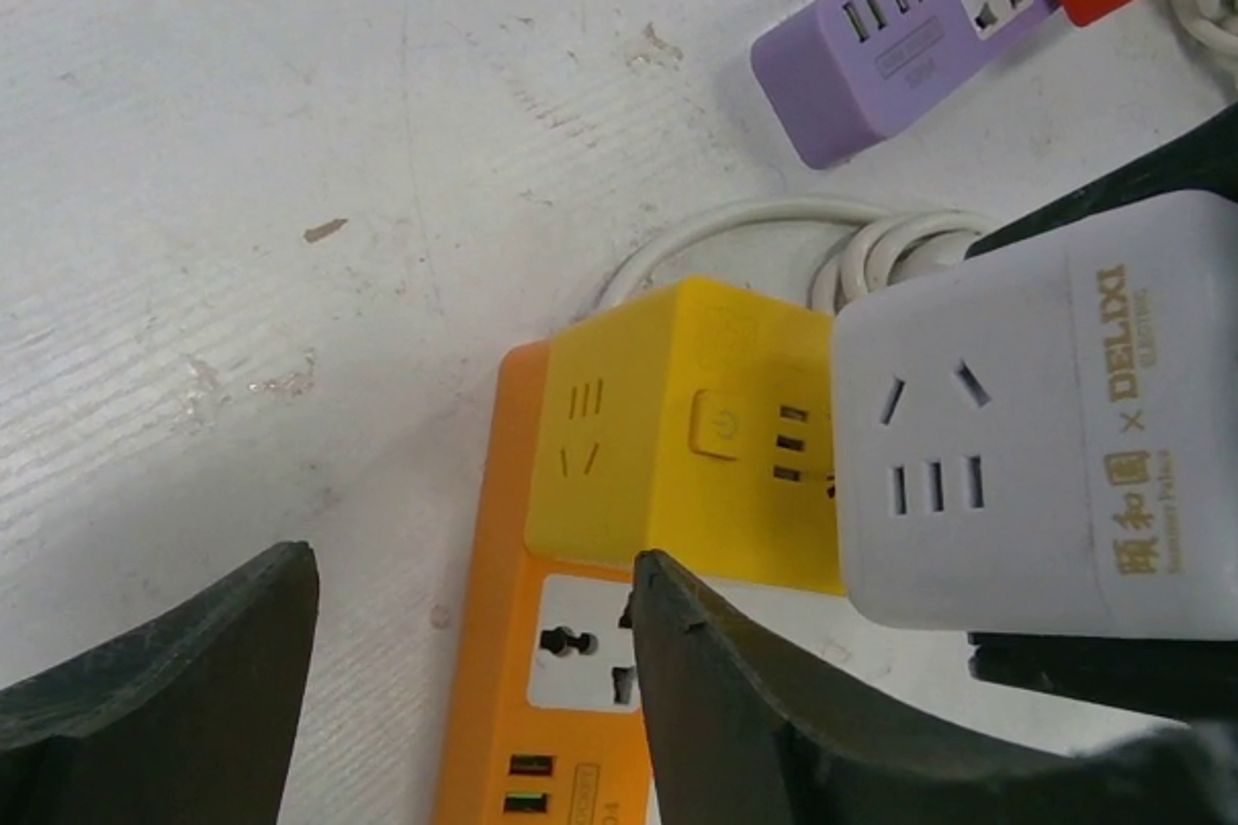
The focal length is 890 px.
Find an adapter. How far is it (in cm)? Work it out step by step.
Location: (1106, 385)
Edge pixels: (1103, 213), (1103, 635)
Apparent size = 635 − 213 = 422 px
Actual size ≈ 5.5 cm
Distance from the camera = focal length × actual size / apparent size = 890 × 5.5 / 422 = 11.6 cm
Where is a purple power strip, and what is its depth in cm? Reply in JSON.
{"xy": [889, 41], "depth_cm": 27.6}
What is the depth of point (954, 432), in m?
0.129
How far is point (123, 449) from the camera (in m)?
0.216
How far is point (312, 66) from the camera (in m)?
0.236
